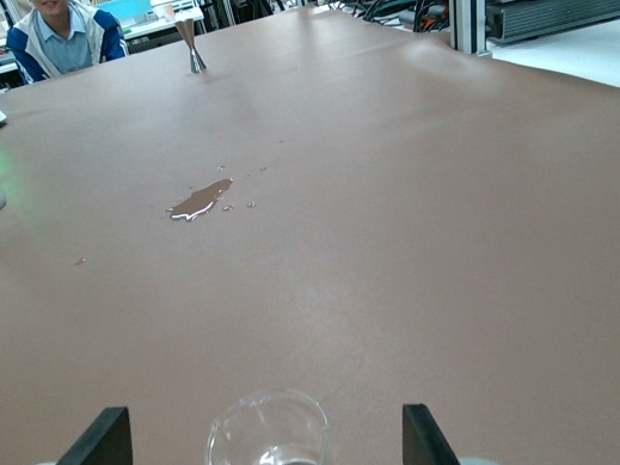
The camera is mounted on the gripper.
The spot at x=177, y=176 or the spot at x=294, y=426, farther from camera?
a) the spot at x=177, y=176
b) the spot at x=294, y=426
a
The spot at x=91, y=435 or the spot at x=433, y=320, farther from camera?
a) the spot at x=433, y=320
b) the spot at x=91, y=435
a
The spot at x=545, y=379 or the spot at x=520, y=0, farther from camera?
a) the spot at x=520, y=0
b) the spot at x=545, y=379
a
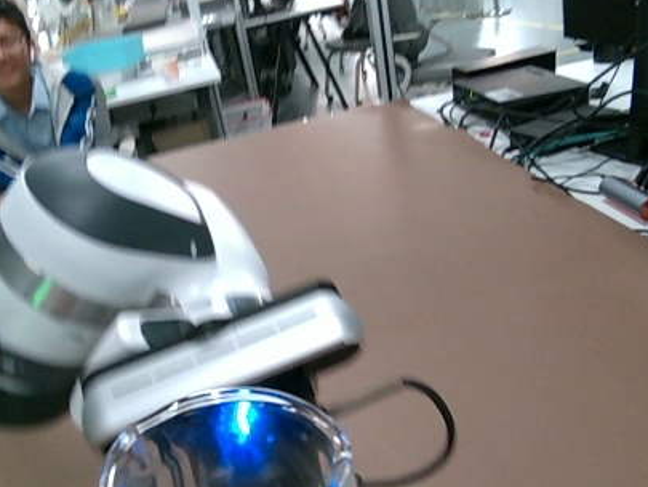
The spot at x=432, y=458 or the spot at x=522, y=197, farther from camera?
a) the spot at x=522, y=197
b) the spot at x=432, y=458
a
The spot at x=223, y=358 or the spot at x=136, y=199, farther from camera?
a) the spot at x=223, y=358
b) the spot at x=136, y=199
b
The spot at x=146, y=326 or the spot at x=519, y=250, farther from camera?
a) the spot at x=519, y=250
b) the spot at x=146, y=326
a
